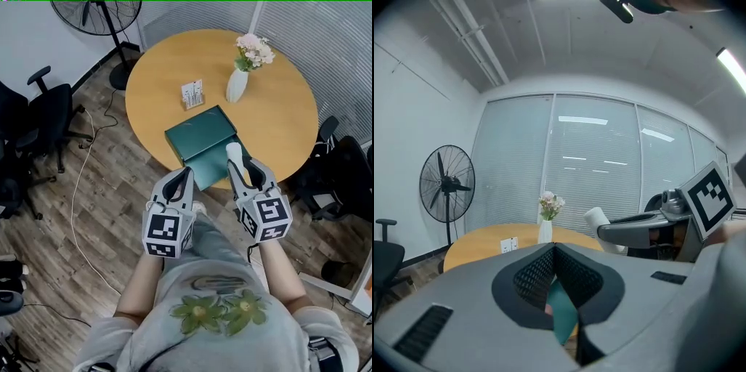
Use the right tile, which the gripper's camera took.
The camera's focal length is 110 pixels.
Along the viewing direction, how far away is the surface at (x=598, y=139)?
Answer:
118 centimetres
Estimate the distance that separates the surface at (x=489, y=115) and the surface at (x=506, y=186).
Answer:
117 centimetres
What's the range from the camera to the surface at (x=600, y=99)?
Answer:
121 centimetres
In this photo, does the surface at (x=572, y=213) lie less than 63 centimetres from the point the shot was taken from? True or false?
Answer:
False
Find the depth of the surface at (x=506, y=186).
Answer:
122 centimetres
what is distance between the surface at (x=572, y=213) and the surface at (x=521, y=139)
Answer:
106 centimetres
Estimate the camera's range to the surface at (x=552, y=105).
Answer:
124 centimetres
